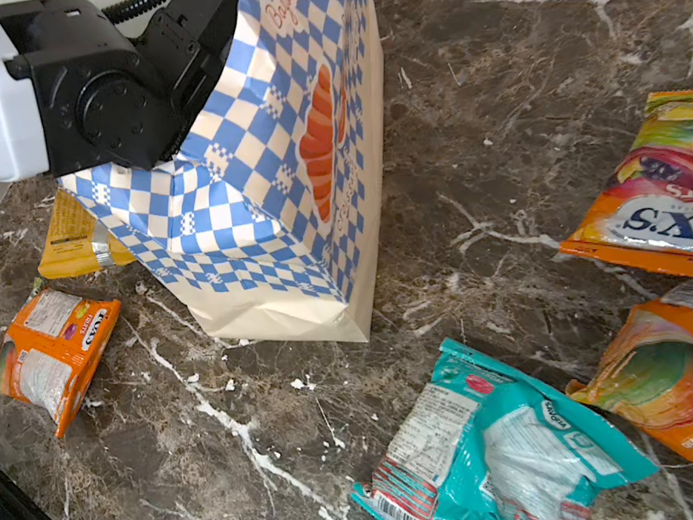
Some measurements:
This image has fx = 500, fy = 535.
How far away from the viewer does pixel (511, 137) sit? Roughly 0.482 metres
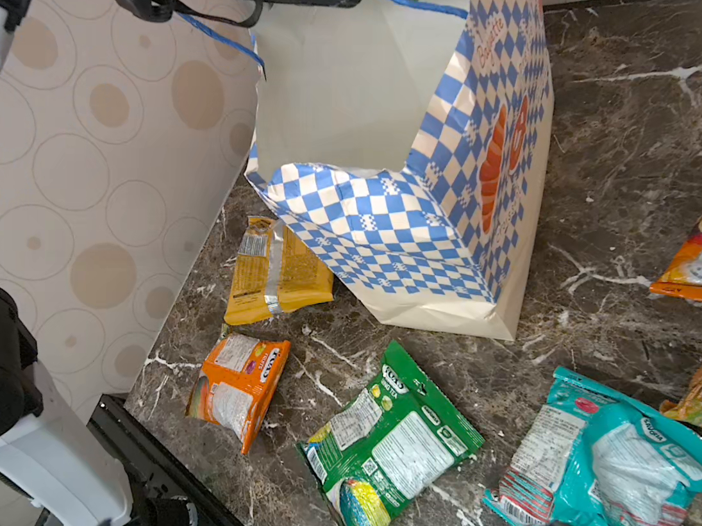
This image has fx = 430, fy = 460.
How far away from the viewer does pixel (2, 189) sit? Roughly 0.574 metres
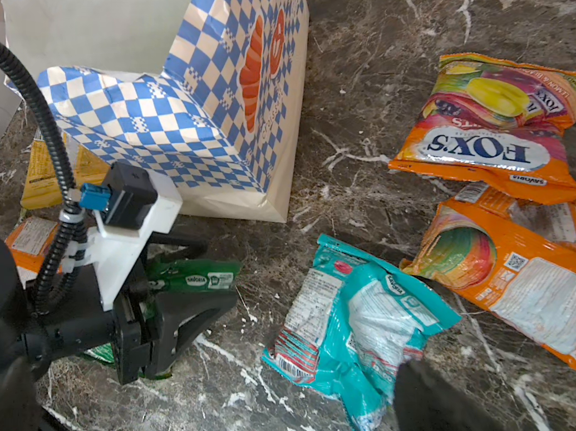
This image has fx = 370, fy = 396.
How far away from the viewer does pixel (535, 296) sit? Roughly 0.339 metres
